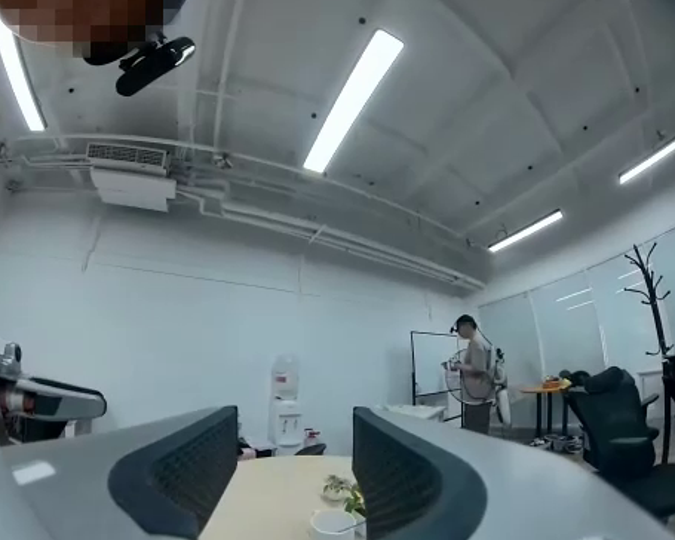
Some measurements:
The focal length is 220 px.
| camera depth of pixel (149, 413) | 1397 mm |
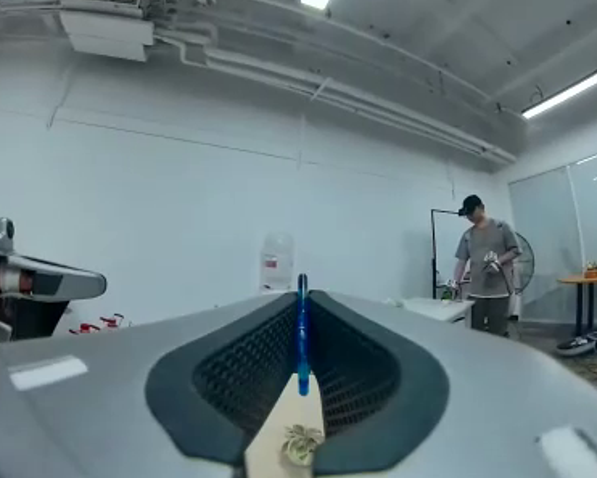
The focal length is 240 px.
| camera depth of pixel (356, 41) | 2251 mm |
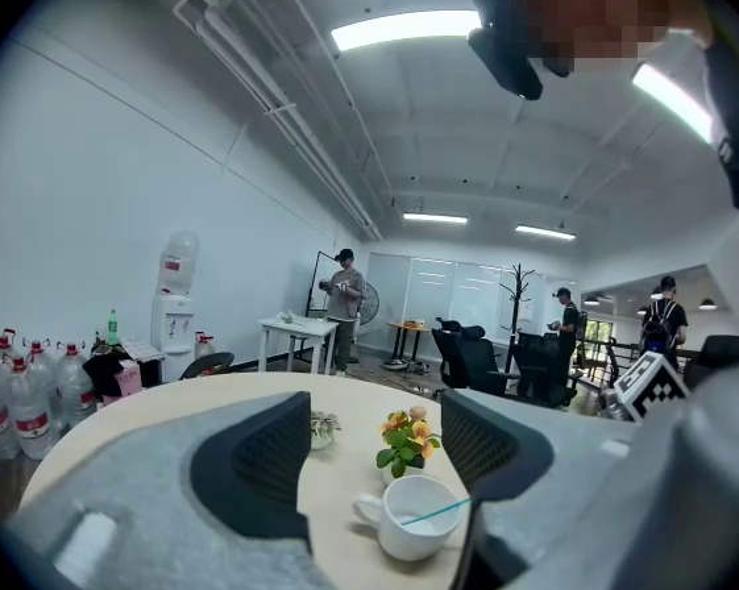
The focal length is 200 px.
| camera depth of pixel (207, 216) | 1532 mm |
